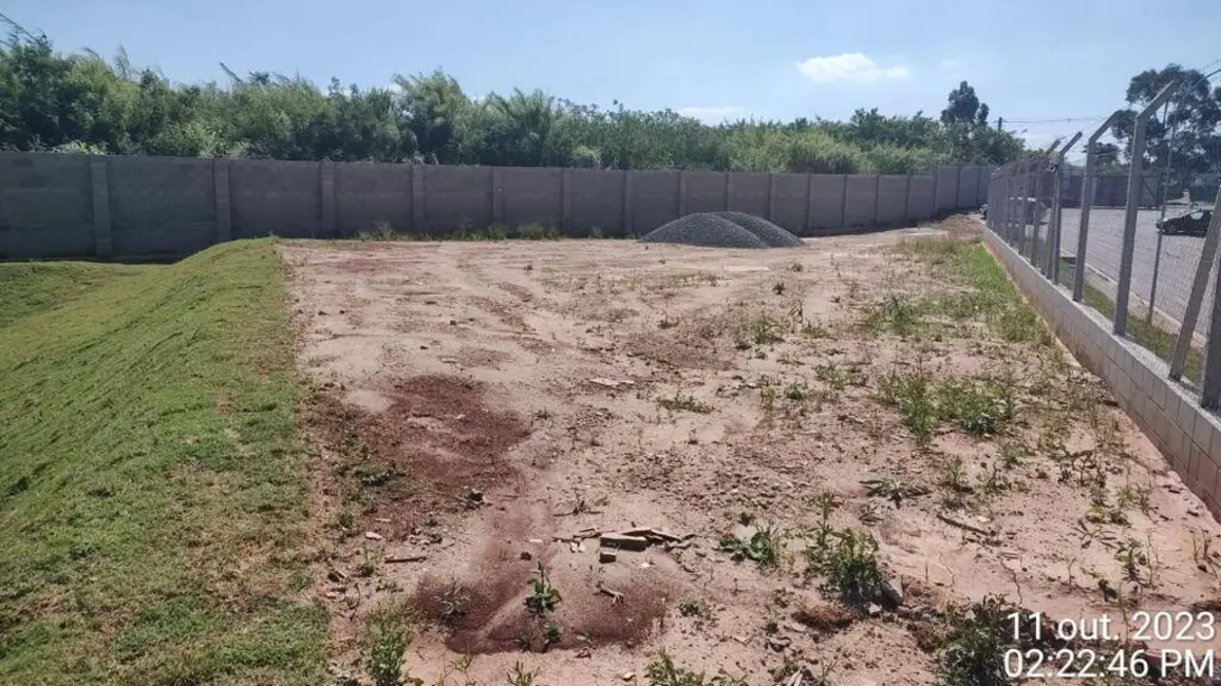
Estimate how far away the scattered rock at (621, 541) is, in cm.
437.9
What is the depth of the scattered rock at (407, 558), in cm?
419.1
